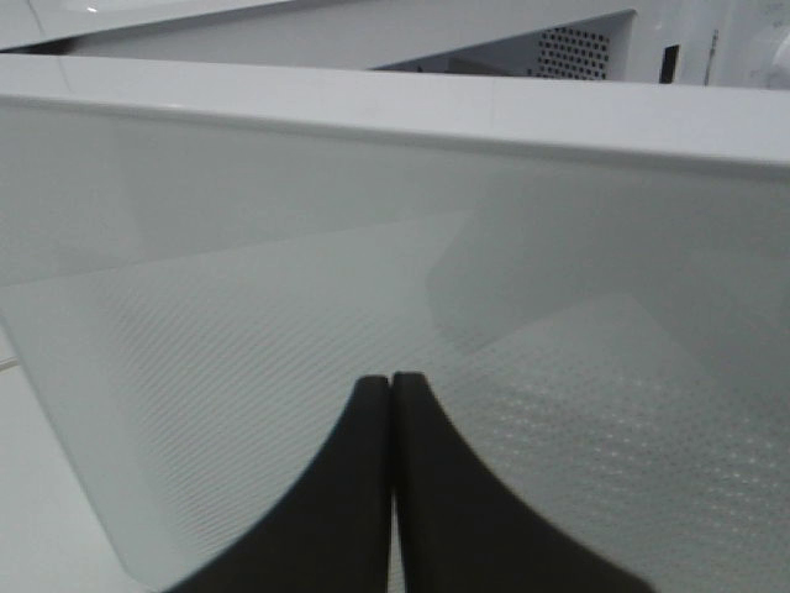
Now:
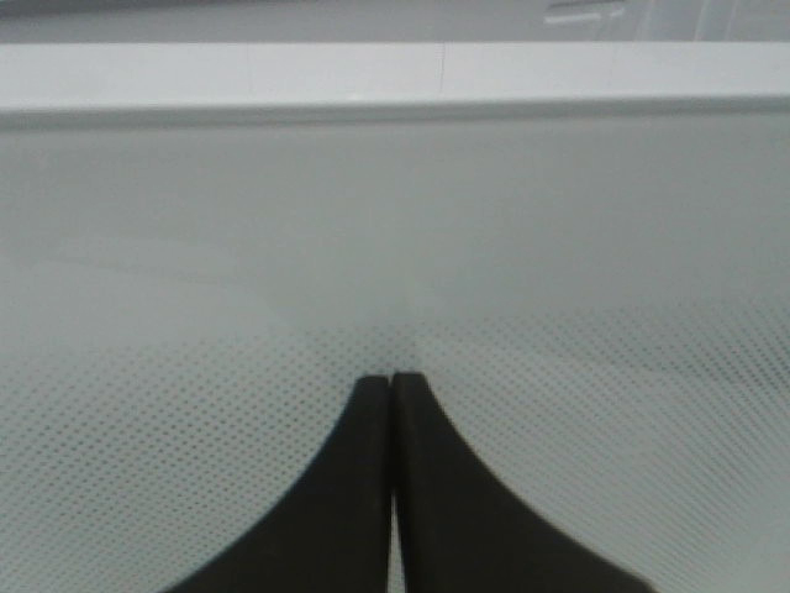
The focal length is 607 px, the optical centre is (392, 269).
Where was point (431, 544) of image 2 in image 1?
on the gripper
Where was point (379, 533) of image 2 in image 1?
on the gripper
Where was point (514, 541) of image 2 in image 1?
on the gripper
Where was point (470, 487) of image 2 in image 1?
on the gripper
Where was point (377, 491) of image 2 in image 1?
on the gripper
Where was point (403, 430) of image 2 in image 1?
on the gripper
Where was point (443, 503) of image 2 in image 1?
on the gripper
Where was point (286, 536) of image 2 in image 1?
on the gripper
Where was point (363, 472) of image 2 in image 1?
on the gripper
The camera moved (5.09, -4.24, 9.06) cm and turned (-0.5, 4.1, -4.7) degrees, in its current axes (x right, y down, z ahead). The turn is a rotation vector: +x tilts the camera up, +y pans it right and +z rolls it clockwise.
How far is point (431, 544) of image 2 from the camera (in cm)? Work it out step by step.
Same point in image 1: it moves with the camera, so can't triangulate
Depth by eye ≈ 6.6 cm
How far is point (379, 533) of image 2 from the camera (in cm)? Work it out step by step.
Same point in image 1: it moves with the camera, so can't triangulate
Depth by eye ≈ 7.1 cm
